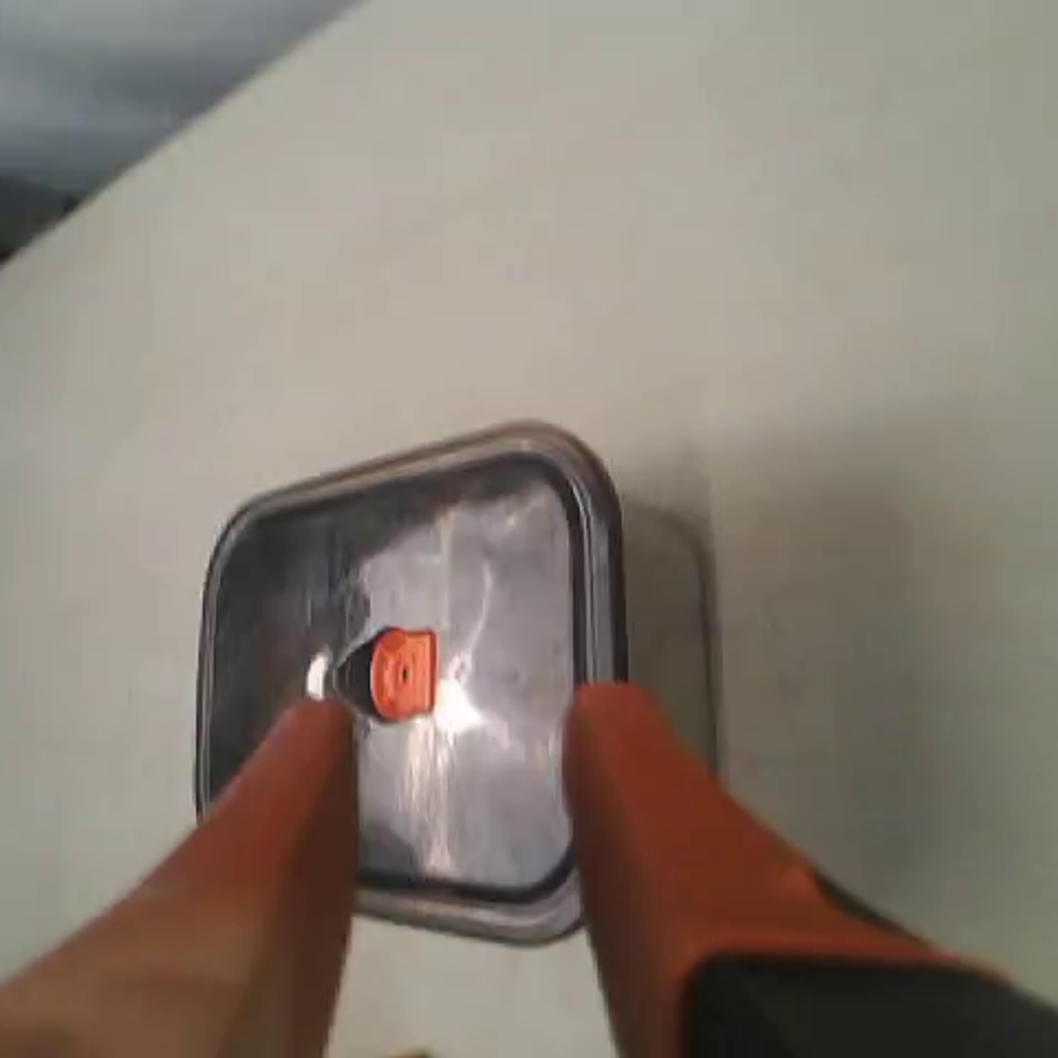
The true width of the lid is 3.1 centimetres.
